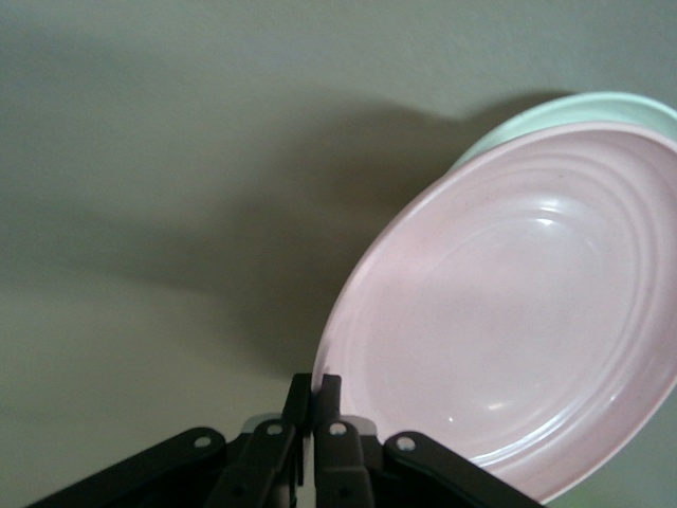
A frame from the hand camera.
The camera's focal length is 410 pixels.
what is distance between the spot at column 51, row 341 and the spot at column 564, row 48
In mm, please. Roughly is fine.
363
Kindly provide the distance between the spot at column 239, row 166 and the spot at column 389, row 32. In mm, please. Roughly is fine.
109
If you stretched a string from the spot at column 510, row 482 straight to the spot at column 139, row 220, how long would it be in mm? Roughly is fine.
256
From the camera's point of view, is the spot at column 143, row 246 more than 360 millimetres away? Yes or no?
no
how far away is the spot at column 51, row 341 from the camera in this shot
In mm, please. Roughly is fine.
270
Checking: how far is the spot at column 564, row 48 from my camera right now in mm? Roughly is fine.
226
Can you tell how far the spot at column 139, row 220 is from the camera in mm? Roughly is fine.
243
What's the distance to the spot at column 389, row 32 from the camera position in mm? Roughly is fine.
215
